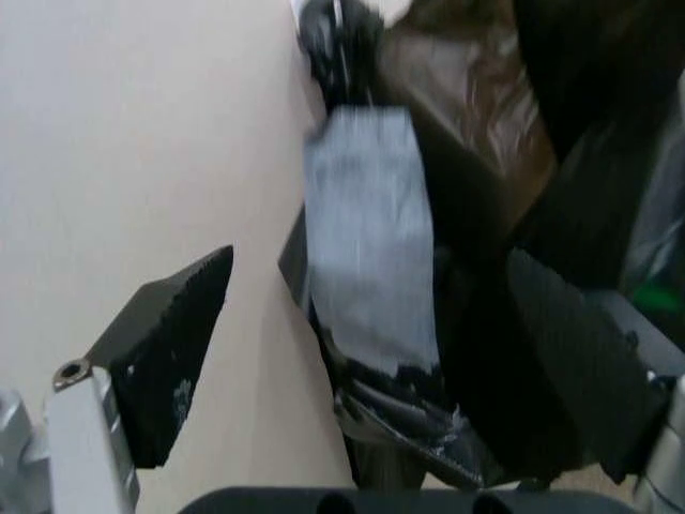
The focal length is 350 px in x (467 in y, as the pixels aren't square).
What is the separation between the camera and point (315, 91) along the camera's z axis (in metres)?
0.348

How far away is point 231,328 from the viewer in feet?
1.025

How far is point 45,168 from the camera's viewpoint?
24.2 centimetres

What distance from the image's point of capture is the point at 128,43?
265mm

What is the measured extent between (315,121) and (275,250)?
0.345 feet

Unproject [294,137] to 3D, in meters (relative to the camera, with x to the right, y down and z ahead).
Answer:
(-0.044, -0.089, 0.338)

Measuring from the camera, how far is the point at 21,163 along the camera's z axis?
0.235 meters

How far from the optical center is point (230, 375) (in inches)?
12.32

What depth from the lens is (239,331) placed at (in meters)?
0.316

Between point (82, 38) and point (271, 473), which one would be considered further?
point (271, 473)

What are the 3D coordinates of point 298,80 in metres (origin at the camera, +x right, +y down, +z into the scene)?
(-0.041, -0.131, 0.338)

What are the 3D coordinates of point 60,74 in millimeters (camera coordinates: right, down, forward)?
(-198, -98, 244)

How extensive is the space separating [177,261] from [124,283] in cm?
3.9

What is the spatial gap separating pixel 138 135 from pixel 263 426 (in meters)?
0.218

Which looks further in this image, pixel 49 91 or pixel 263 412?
pixel 263 412

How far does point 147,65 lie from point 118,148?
0.054 m

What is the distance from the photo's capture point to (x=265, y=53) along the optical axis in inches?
12.64

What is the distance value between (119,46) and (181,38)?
46 mm

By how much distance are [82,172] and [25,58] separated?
6.3 cm

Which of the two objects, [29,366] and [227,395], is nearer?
[29,366]

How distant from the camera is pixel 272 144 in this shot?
327 mm
